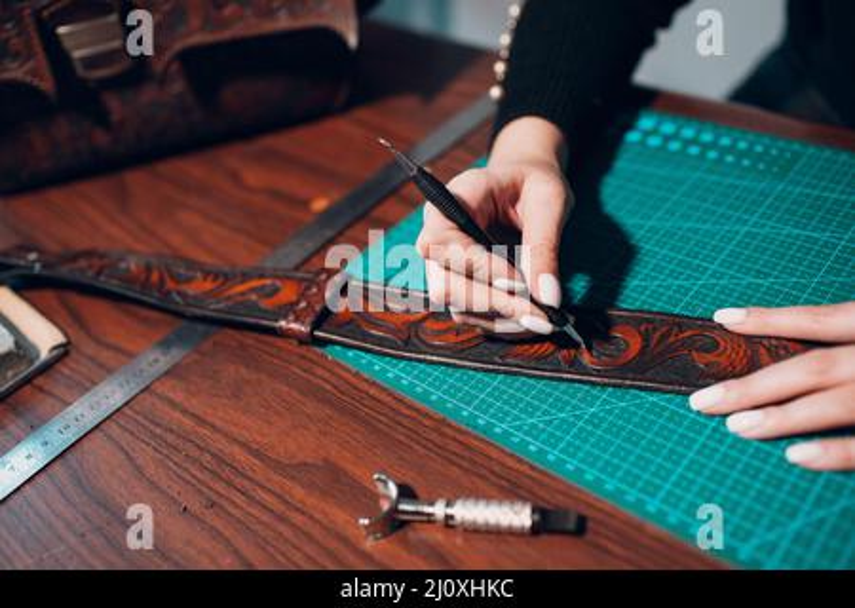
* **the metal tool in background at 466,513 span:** 0.115 meters
